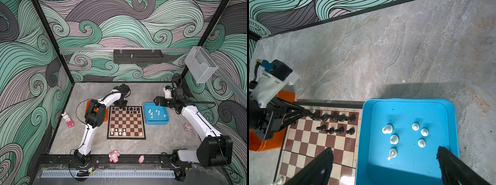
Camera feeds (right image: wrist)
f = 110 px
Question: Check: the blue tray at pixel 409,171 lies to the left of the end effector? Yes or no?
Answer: no

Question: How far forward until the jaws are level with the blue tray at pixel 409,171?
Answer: about 7.4 cm

